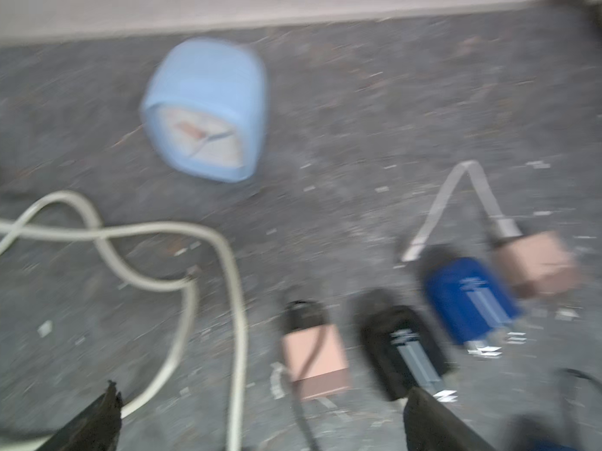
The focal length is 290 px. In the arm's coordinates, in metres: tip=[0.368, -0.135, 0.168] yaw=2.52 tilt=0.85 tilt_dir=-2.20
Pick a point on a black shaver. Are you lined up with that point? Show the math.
Black shaver: pixel (403, 349)
Spot straight below the gripper: (261, 387)
Gap right in the image ≈ 0.103 m
Gap up in the image ≈ 0.025 m
Image right, in the arm's axes = (cos(yaw), sin(yaw)) = (cos(2.52), sin(2.52)) = (-0.813, 0.582)
Image up, in the arm's axes = (-sin(yaw), cos(yaw)) = (-0.582, -0.813)
Move = gap right × image right + gap up × image up = 0.103 × (-0.813, 0.582) + 0.025 × (-0.582, -0.813) = (-0.098, 0.040) m
New position = tip + move = (0.368, -0.135) + (-0.098, 0.040) = (0.270, -0.095) m
Length of the move = √((-0.098)² + 0.040²) = 0.106 m
Lined up (within 0.02 m)? 0.106 ≥ 0.02, so no
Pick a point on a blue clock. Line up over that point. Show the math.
Blue clock: pixel (208, 107)
Spot straight below the gripper: (261, 387)
Gap right in the image ≈ -0.038 m
Gap up in the image ≈ 0.178 m
Image right, in the arm's axes = (cos(yaw), sin(yaw)) = (cos(2.52), sin(2.52)) = (-0.813, 0.582)
Image up, in the arm's axes = (-sin(yaw), cos(yaw)) = (-0.582, -0.813)
Move = gap right × image right + gap up × image up = -0.038 × (-0.813, 0.582) + 0.178 × (-0.582, -0.813) = (-0.073, -0.167) m
New position = tip + move = (0.368, -0.135) + (-0.073, -0.167) = (0.295, -0.302) m
Length of the move = √((-0.073)² + (-0.167)²) = 0.182 m
Lined up before the move (within 0.02 m)? 0.182 ≥ 0.02, so no
